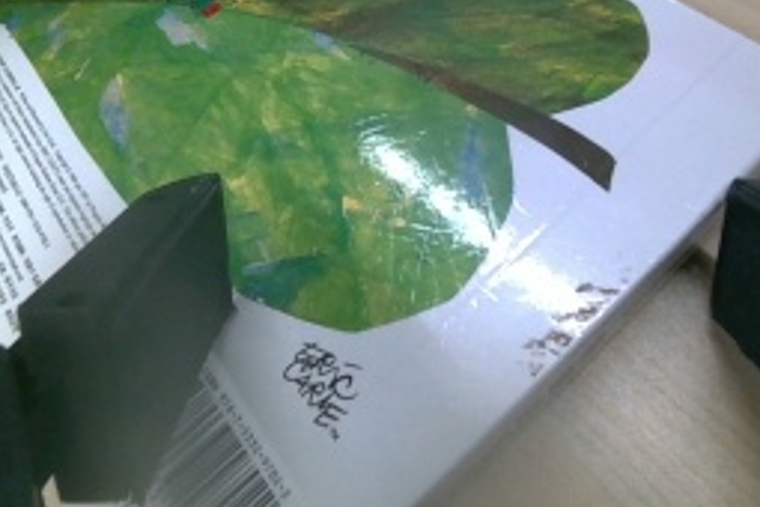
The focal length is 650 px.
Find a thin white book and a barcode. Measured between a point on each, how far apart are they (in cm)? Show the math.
Thin white book: at (478, 123), depth ≈ 11.1 cm
Barcode: at (216, 490), depth ≈ 8.8 cm
Offset in the image plane ≈ 6.4 cm
Depth offset = 11.1 − 8.8 = 2.3 cm
Straight-line distance = √(offset in the image plane² + depth offset²) = √(6.4² + 2.3²) = 6.8 cm
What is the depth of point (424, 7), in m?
0.13
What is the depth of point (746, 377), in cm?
9.9
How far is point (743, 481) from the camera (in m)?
0.09
